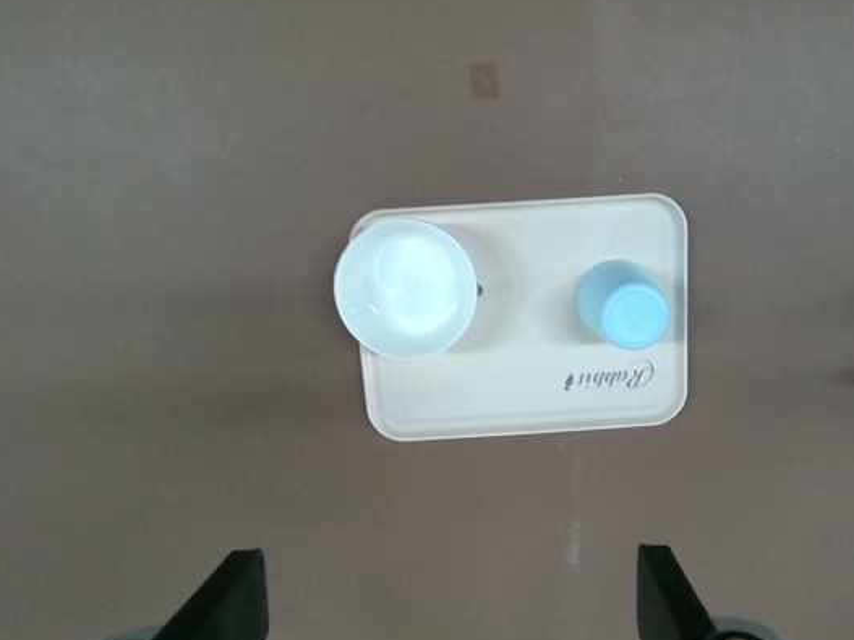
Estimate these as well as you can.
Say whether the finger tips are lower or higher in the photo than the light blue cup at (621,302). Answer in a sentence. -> In the photo, the finger tips appear lower than the light blue cup at (621,302).
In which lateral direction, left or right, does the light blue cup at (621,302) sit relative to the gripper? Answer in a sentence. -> The side of the gripper that the light blue cup at (621,302) is on is the right.
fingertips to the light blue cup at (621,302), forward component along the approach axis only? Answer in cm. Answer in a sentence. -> The forward distance from the fingertips along the tool axis to the light blue cup at (621,302) is 34 centimeters.
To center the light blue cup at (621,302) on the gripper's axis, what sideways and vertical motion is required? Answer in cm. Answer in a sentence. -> It's 11 centimeters to the right and 5 centimeters up in the gripper's frame.
